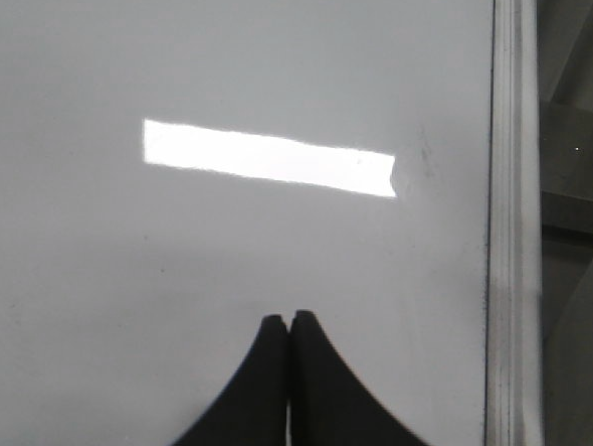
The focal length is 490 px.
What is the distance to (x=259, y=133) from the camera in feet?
0.61

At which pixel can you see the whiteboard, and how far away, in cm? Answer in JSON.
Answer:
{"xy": [116, 289], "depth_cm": 16.1}

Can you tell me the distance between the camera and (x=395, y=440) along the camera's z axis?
0.07 metres

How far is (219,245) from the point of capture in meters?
0.17

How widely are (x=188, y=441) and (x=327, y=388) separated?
0.081 ft

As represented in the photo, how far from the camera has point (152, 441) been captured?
14.9 centimetres

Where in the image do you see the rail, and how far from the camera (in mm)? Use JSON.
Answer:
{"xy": [513, 229], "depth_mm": 187}

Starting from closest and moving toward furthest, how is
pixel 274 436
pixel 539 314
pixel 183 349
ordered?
pixel 274 436 < pixel 183 349 < pixel 539 314

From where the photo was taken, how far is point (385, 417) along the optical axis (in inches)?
2.93

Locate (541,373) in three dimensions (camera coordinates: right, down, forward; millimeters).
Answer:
(84, 52, 173)

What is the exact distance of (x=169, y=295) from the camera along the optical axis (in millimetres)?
163

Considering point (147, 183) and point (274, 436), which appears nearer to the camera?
point (274, 436)

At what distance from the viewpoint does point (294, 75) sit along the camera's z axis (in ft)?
0.64

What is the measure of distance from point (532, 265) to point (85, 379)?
15.8 cm

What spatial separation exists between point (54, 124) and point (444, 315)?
0.504 ft

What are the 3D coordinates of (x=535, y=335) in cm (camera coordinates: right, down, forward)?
(8.4, 4.0, 17.6)

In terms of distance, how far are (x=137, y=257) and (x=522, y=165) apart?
149 mm

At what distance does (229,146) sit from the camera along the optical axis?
0.18m

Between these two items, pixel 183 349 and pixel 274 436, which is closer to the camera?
pixel 274 436
